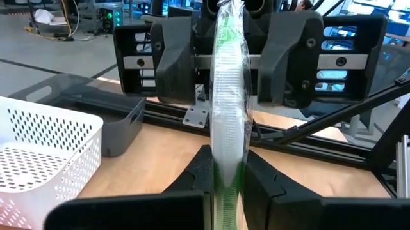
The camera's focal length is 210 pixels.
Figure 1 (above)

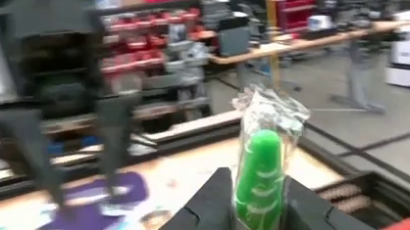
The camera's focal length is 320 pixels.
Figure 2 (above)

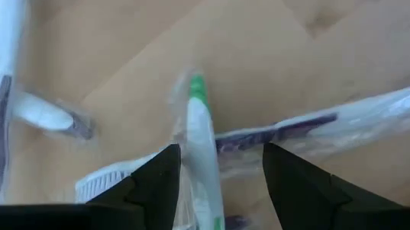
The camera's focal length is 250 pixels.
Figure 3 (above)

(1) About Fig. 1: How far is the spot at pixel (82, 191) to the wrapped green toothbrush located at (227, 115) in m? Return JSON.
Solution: {"value_m": 0.312}
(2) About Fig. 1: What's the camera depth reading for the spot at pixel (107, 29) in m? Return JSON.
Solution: {"value_m": 4.219}
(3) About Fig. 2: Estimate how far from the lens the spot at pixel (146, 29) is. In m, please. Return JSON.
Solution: {"value_m": 2.259}
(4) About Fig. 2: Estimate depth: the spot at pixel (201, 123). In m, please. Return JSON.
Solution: {"value_m": 0.863}
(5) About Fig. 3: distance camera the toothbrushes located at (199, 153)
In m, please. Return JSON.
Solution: {"value_m": 0.104}
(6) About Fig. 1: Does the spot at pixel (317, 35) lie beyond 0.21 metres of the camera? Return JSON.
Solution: {"value": false}
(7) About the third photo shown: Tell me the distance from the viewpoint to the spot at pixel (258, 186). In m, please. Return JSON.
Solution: {"value_m": 0.116}
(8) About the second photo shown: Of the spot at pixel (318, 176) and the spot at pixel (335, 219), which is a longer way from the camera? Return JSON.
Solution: {"value": "spot at pixel (318, 176)"}
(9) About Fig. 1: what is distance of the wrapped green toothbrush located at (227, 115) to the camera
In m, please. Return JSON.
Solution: {"value_m": 0.081}
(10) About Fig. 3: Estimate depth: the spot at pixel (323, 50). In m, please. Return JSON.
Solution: {"value_m": 0.106}
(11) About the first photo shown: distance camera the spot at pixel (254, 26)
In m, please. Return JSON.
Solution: {"value_m": 0.149}
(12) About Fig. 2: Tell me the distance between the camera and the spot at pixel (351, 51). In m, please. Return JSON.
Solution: {"value_m": 3.010}
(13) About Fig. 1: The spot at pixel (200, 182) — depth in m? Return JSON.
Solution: {"value_m": 0.067}
